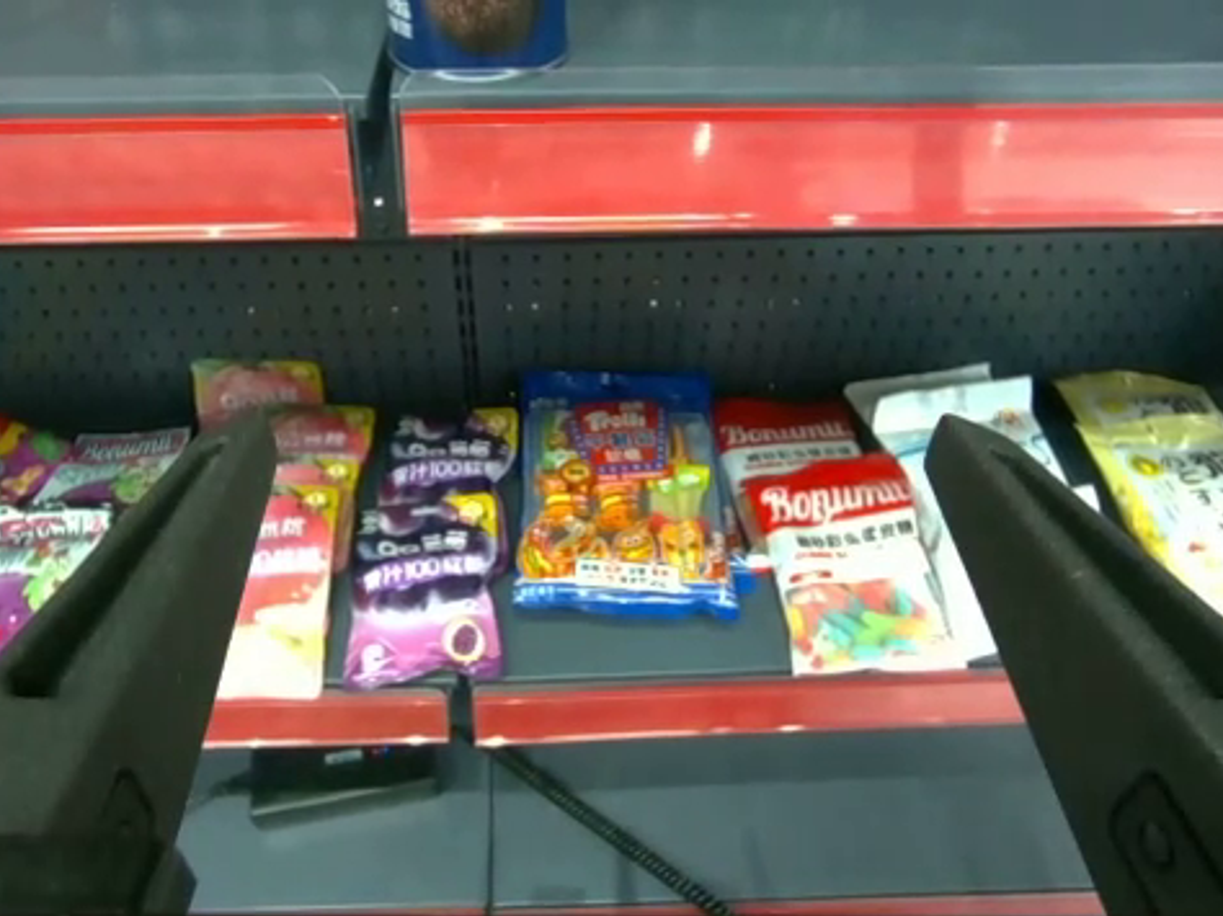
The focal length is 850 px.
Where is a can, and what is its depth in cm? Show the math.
Location: (473, 39)
Edges: (390, 39), (566, 39)
Size in pixels = 566 - 390 = 176 px
Real size: about 6.0 cm
Distance = focal length * real size / size in pixels = 850 * 6.0 / 176 = 29.0 cm
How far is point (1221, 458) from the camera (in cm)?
69.4
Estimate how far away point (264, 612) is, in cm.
58.9
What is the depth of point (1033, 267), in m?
0.714
